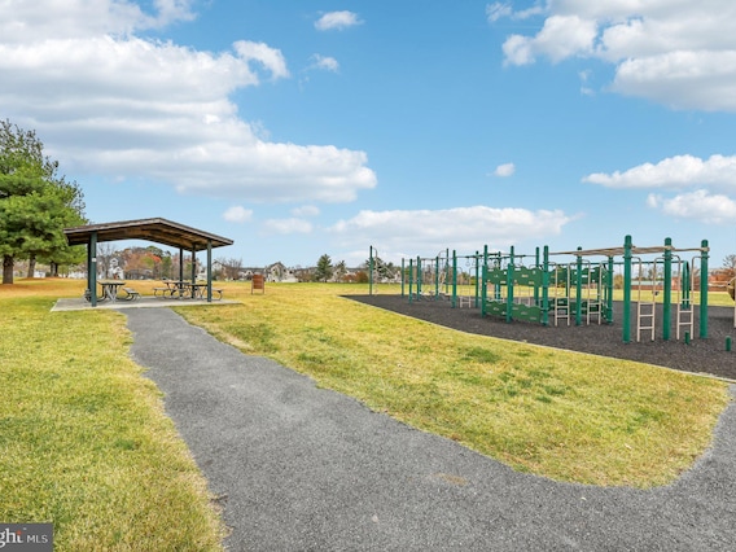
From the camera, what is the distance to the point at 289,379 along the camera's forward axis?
6801 millimetres

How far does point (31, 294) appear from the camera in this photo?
73.8 ft

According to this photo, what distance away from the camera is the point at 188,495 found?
3400 millimetres

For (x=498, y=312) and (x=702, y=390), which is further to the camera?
(x=498, y=312)

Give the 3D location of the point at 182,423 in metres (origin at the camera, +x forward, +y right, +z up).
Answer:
(5.02, -2.14, -1.70)

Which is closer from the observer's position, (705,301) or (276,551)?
(276,551)

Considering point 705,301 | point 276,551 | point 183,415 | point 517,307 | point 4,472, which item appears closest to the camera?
point 276,551

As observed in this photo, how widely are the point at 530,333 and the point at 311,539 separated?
996cm

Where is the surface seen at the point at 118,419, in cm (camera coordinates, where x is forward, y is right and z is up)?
(502, -286, -165)

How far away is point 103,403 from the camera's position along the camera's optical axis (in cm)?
552

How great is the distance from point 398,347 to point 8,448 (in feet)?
21.7

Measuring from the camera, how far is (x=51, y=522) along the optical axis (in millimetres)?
3077

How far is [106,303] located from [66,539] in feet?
53.8

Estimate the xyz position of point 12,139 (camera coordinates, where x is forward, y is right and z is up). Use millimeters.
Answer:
(32839, -26548, 10198)

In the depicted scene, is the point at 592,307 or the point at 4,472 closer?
the point at 4,472

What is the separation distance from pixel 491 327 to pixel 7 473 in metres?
11.4

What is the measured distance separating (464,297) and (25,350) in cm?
2212

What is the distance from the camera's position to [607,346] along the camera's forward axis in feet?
31.8

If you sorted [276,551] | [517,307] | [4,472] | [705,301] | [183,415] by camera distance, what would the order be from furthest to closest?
[517,307] > [705,301] > [183,415] > [4,472] > [276,551]

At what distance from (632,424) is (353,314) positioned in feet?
37.9

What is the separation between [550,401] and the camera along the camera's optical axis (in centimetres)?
572

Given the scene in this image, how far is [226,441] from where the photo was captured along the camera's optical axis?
4.48m

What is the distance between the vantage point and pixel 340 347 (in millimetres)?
9243
